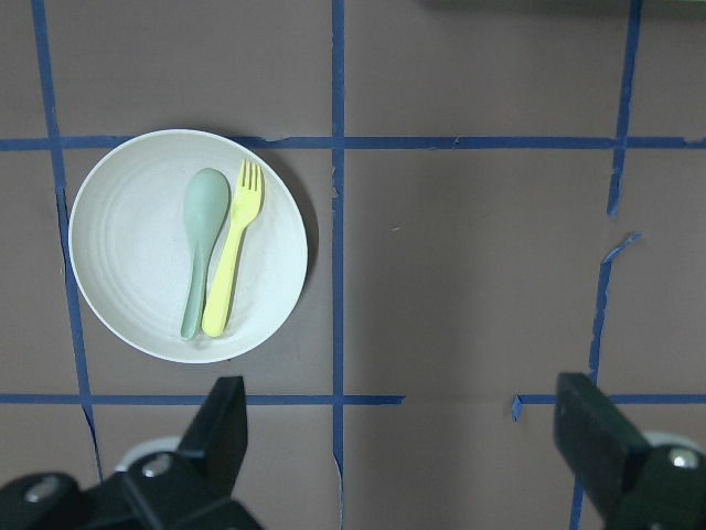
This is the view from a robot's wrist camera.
> Is the fork left or right of the gripper, and by how much? (in meters) Use a full sentence.
The sideways correction needed to align the end effector with the fork is 0.128 m to the left.
> 0.21 m forward along the gripper axis — would that still leave it short of the fork?
Yes.
